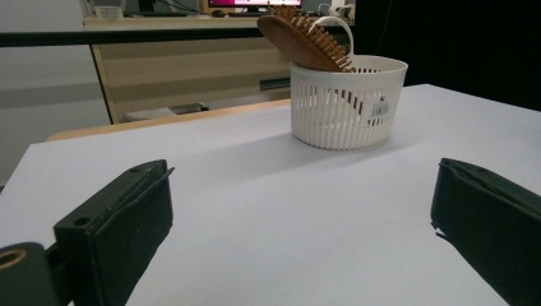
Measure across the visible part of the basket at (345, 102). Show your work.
Actual size ≈ 13.9 cm
Opposite edges: (290, 73), (397, 100)
Size in the image = √((397 − 290)² + (100 − 73)²) = 110 px
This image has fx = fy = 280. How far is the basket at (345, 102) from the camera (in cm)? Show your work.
Depth = focal length × actual size / size in the image = 280 × 13.9 / 110 = 35.4 cm
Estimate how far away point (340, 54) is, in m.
0.316
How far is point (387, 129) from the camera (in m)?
0.375
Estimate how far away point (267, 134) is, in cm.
41.1
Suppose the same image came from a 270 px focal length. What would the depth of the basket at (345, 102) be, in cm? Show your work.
Depth = focal length × actual size / size in the image = 270 × 13.9 / 110 = 34.1 cm
